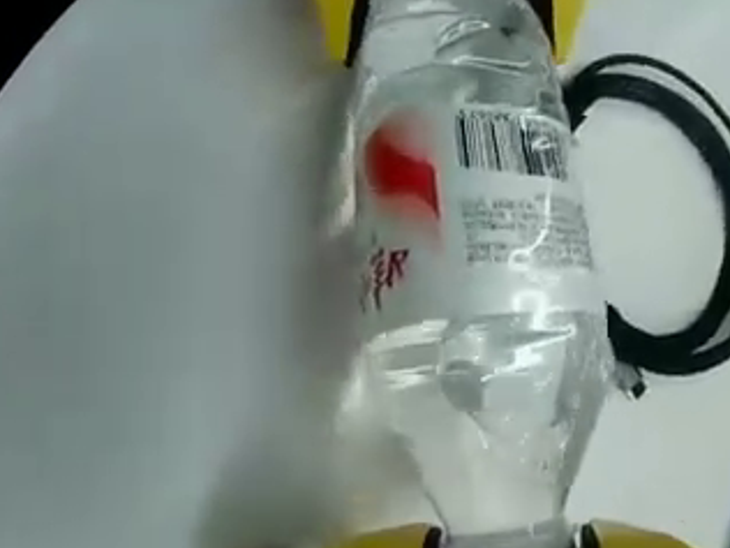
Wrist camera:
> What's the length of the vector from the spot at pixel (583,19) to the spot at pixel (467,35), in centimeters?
roughly 11.5 cm
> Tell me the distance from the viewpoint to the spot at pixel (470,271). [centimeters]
9.2 cm, roughly.
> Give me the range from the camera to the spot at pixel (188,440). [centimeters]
It's about 14.3 cm away.
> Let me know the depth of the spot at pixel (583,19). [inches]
About 7.3 in.
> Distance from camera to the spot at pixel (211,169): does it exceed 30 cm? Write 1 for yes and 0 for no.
0
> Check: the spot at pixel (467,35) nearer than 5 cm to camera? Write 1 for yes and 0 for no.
0
